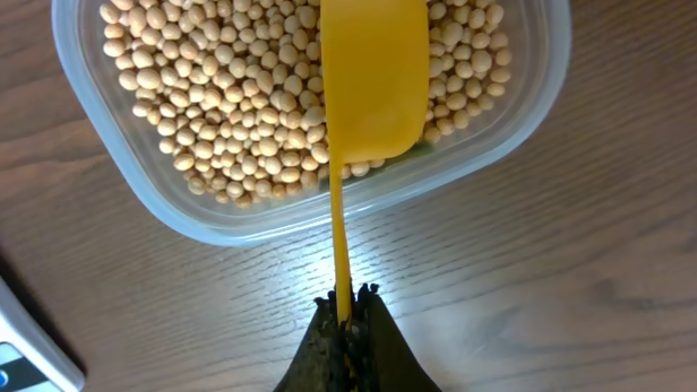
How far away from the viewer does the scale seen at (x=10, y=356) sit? Approximately 22.2cm.
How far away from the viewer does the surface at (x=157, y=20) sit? Approximately 12.5cm.
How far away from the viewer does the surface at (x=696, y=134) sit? Approximately 20.1cm.
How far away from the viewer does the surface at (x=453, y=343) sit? Approximately 24.5cm.
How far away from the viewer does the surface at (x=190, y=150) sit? Approximately 14.2cm.
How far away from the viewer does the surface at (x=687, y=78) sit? Approximately 19.2cm.
